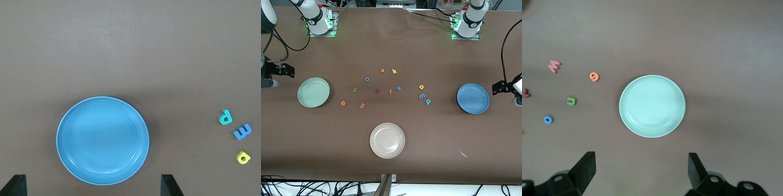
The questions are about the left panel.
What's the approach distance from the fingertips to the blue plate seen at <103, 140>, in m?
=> Close to 0.332 metres.
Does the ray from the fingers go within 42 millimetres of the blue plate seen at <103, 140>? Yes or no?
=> no
